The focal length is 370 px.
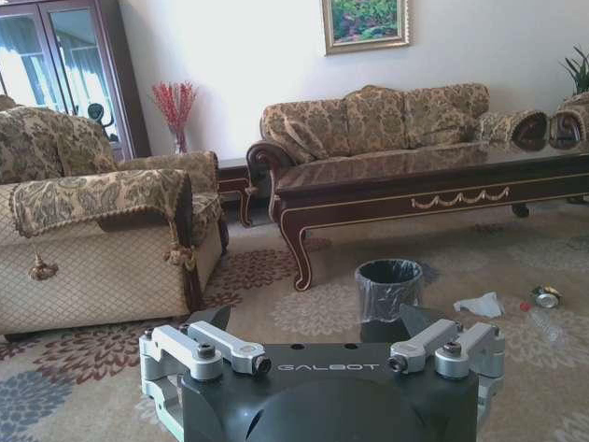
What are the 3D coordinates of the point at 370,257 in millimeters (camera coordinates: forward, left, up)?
(2097, -432, -209)

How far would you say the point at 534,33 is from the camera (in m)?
3.46

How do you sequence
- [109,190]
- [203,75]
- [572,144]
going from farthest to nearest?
[203,75], [572,144], [109,190]

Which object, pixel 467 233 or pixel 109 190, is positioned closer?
pixel 109 190

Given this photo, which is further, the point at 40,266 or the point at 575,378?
the point at 40,266

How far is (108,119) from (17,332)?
218.0 centimetres

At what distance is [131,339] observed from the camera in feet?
4.96

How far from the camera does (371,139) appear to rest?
333.2cm

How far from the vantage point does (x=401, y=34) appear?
342.4 cm

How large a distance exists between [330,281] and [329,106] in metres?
1.99

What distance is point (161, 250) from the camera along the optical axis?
149.1 centimetres

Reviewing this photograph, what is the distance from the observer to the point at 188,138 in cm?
361.9

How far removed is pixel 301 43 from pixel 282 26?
0.729 ft

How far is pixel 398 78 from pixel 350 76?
1.509 feet

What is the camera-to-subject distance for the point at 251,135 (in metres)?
3.62

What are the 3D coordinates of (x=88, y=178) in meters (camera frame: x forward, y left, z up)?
(1.372, 0.768, 0.160)

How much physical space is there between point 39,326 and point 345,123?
2.71 meters

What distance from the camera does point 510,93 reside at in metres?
3.58

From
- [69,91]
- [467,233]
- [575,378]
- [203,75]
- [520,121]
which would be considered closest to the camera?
[575,378]

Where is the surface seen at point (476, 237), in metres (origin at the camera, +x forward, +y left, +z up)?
(2.192, -1.094, -0.101)

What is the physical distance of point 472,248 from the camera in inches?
80.25

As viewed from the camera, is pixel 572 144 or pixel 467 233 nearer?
pixel 572 144

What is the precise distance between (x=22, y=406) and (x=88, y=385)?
0.620 ft
